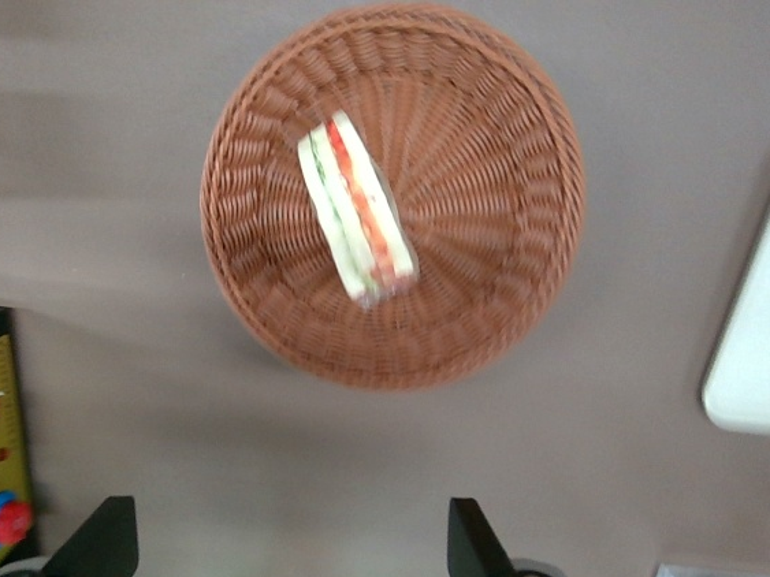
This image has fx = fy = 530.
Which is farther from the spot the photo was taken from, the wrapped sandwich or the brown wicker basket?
the brown wicker basket

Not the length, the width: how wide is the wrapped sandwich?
about 0.055 m

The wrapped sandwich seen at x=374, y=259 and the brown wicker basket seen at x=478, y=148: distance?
about 0.154 m

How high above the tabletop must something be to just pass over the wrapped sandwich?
about 0.129 m

